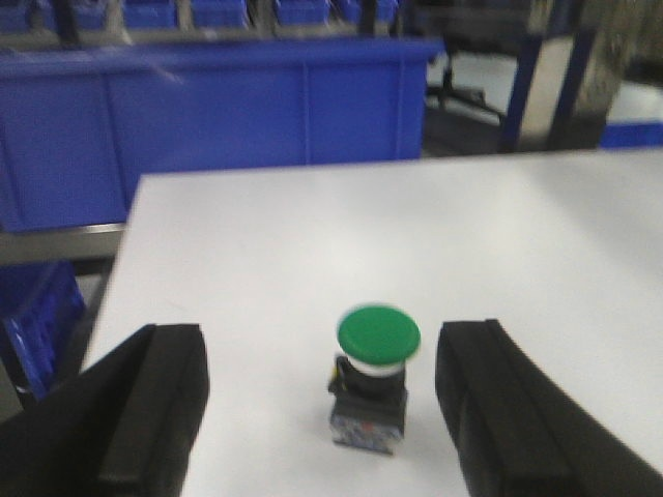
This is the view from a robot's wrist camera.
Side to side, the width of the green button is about 0.036 meters.
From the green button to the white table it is 0.220 meters.
